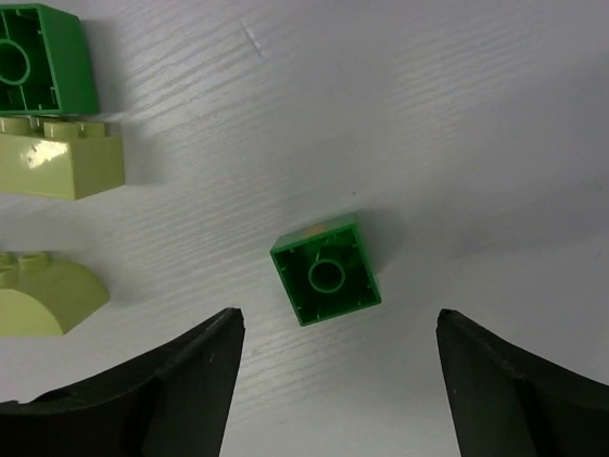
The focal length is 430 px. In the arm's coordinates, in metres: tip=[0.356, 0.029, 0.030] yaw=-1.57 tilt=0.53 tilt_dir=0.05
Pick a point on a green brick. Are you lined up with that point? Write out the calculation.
Green brick: at (321, 259)
Spot straight below the gripper: (339, 309)
Offset right in the image: about -0.006 m
Offset up in the image: about 0.019 m
Image right, in the arm's axes = (cos(yaw), sin(yaw)) = (cos(-1.57), sin(-1.57)) = (0.001, -1.000)
Image up, in the arm's axes = (-sin(yaw), cos(yaw)) = (1.000, 0.001)
Move = offset right * image right + offset up * image up = -0.006 * (0.001, -1.000) + 0.019 * (1.000, 0.001) = (0.019, 0.006) m
Target = tip + move = (0.356, 0.029) + (0.019, 0.006) = (0.375, 0.035) m
Length of the move = sqrt(0.019^2 + 0.006^2) = 0.01992 m
Lined up (within 0.02 m)? 0.01992 < 0.02, so yes
